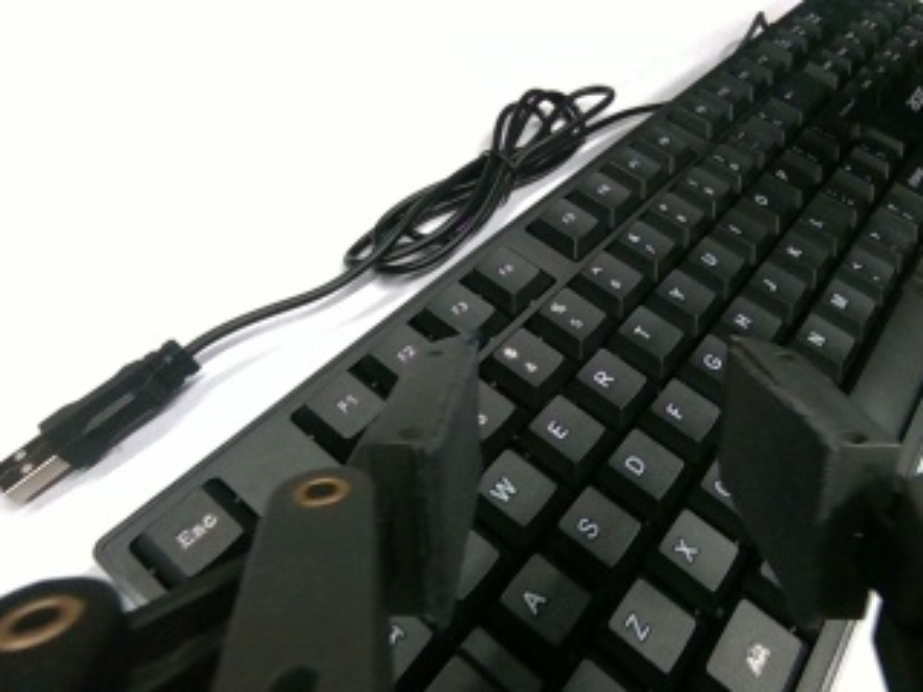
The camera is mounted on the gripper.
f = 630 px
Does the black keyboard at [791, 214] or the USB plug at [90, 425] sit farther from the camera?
the black keyboard
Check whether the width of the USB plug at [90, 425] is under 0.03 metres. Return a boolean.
true
